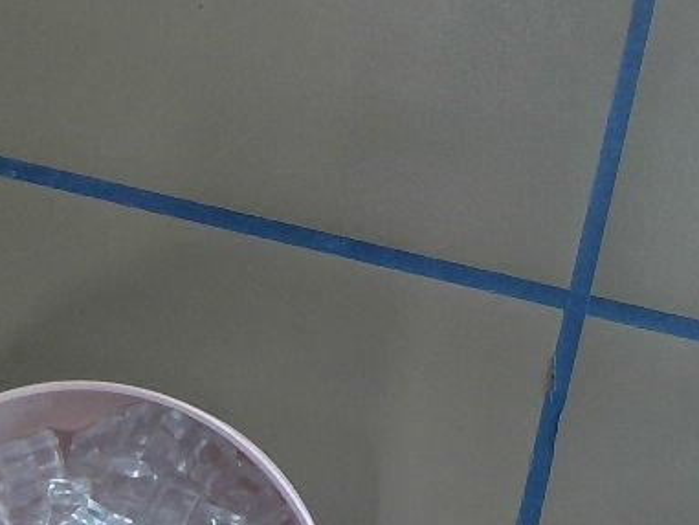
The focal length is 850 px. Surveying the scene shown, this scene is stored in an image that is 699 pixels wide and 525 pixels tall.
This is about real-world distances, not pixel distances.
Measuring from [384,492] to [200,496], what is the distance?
91mm

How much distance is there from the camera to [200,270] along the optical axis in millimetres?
429

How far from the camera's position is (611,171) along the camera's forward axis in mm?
411

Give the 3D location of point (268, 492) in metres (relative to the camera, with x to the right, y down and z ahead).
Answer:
(-0.034, 0.098, 0.369)

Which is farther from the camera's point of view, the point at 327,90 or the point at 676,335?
the point at 327,90

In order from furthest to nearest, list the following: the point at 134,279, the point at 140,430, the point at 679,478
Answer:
the point at 134,279 → the point at 679,478 → the point at 140,430

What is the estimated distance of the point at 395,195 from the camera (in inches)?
16.59

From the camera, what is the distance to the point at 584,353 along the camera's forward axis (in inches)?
15.99

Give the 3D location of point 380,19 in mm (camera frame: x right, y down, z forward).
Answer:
(16, -124, 429)

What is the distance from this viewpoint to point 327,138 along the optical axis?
1.401 feet

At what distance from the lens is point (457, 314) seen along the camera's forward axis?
0.414 metres

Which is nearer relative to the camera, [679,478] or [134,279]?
[679,478]

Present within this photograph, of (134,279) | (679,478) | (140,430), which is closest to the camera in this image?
(140,430)

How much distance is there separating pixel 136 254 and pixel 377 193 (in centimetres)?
12.4

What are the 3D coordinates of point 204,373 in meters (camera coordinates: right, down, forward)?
(-0.071, 0.054, 0.425)

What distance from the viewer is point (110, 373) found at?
1.412 feet

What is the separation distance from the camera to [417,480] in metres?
0.411

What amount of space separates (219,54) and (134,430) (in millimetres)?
191

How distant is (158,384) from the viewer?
1.403ft

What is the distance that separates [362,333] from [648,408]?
0.143 m

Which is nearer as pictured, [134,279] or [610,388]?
[610,388]

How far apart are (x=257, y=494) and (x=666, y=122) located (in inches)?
10.30

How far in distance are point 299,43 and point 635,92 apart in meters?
0.171
